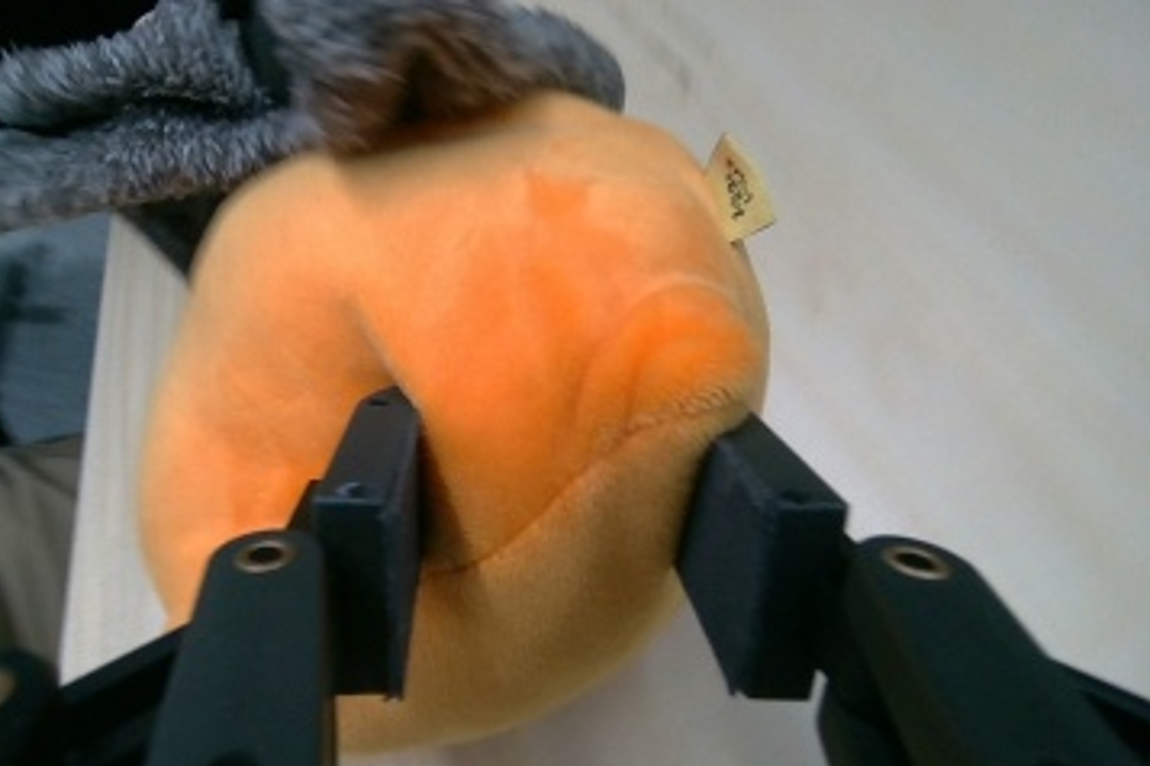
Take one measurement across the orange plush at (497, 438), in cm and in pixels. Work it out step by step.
Physical span ≈ 7.9 cm
Endpoints: (188, 308), (680, 515)
Span in the image = √((680 - 188)² + (515 - 308)²) = 534 px
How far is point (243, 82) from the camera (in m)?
0.13
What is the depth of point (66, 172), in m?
0.14
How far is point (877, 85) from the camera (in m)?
0.31
